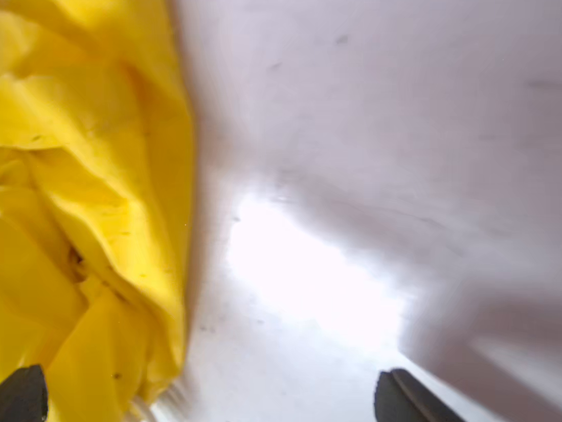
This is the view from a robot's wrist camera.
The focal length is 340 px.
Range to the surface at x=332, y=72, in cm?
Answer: 10.3
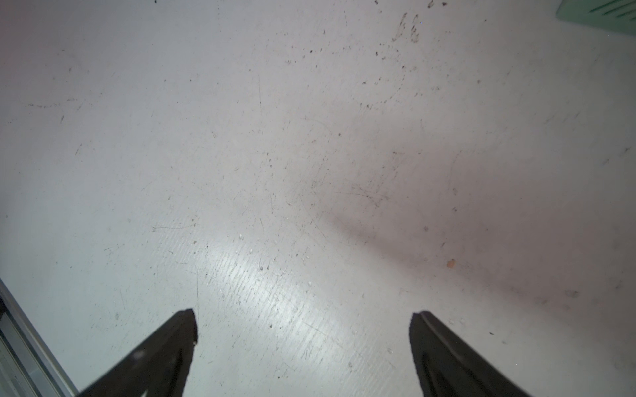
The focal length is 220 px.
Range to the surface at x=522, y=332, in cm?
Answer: 13.9
